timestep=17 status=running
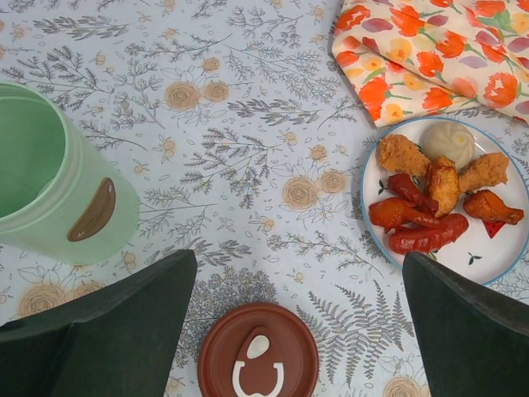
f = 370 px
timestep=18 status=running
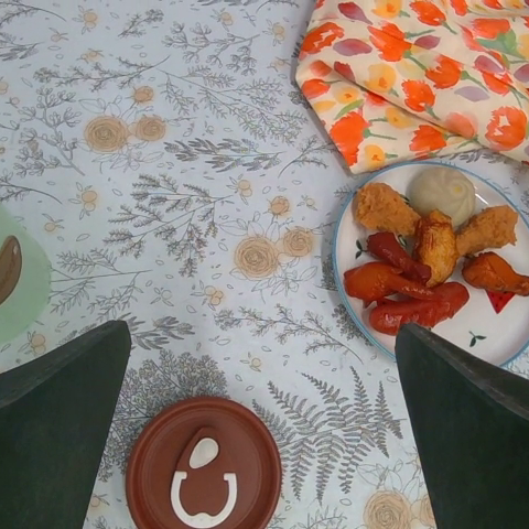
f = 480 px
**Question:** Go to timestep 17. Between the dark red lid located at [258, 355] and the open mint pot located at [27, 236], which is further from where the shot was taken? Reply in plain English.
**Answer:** Of the open mint pot located at [27, 236] and the dark red lid located at [258, 355], the camera is farther from the dark red lid.

